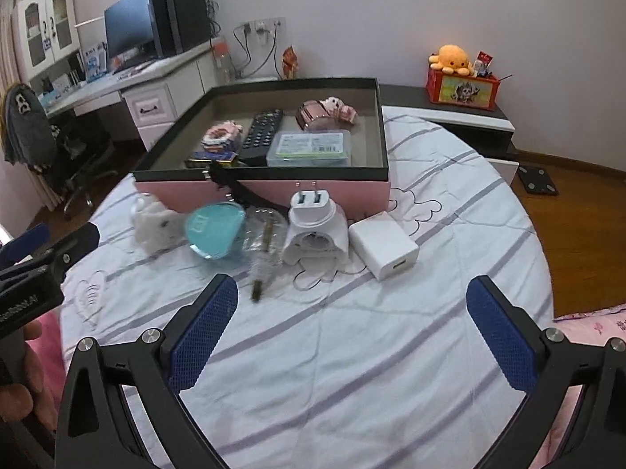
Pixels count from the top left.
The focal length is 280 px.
How far does the white charger at x=378, y=240 lie from the point of view of this shot? Report lengths in mm.
220
How much jaw opening does the white charger at x=378, y=240 require? Report lengths in mm.
42
